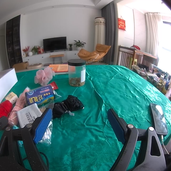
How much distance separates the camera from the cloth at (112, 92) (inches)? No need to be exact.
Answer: Approximately 14 inches.
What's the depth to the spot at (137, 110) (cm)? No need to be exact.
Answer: Approximately 25 centimetres.
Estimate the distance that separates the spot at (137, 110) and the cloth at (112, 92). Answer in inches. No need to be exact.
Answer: Approximately 6 inches.
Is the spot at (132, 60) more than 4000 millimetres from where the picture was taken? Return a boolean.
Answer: False
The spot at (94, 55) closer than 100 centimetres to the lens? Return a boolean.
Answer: False
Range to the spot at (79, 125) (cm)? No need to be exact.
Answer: Approximately 20 centimetres.
